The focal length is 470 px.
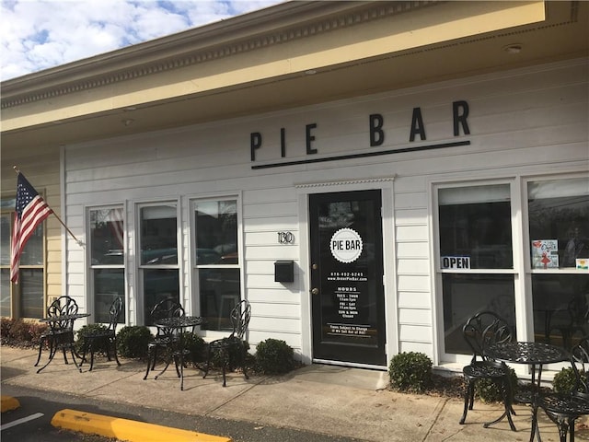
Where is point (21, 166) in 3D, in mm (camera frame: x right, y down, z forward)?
(-5176, -1039, 8930)

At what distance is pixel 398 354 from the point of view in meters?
5.35

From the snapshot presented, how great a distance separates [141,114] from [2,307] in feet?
18.3

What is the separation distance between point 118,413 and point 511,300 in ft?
14.2

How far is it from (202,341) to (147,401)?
1521mm

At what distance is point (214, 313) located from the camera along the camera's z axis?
7.03 metres

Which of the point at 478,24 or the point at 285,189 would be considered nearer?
the point at 478,24

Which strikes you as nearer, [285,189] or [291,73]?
[291,73]

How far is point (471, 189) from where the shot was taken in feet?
17.6

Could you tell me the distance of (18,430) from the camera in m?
4.50

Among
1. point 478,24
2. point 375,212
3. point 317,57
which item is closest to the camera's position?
point 478,24

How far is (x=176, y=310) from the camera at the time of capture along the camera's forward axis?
22.3 feet

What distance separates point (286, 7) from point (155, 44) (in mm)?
1806

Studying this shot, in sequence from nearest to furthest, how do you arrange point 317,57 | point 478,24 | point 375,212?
point 478,24 → point 317,57 → point 375,212

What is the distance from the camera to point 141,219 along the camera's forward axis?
7633 mm

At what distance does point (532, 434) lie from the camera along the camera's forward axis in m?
3.54

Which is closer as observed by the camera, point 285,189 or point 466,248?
point 466,248

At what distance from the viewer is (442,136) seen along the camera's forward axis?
17.9 feet

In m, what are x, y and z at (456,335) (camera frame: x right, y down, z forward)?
(1.88, 1.33, 5.46)

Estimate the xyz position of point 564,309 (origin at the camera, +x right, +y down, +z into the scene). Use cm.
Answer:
(284, 94, 496)

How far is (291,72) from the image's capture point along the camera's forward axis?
16.6 feet

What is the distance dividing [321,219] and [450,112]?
2032mm

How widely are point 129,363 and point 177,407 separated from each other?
2.18 meters
